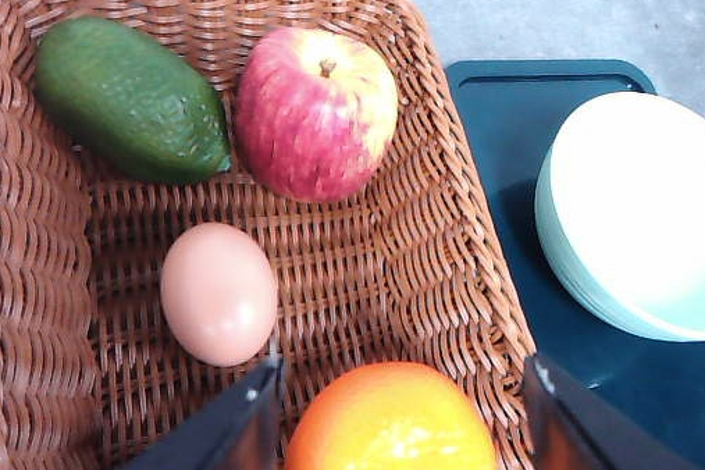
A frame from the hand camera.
Input: Which side of the red-yellow apple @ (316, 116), left or right from the camera's view, is farther from the green avocado for a hand to reach in?
a. left
b. right
Output: b.
Input: Scanning the photo from the right edge inward, does the orange @ (390, 466) show up earlier than the green avocado?
a. no
b. yes
Output: b.
Input: For a loop over y counting up from 0 in top-left-origin pixel coordinates, which is reached first, the red-yellow apple or the orange @ (390, 466)?
a. the orange
b. the red-yellow apple
Output: b.
Input: Sweeping the egg @ (217, 278) away from the orange @ (390, 466) means moving it which way in the image, left or right?
a. left
b. right
Output: a.
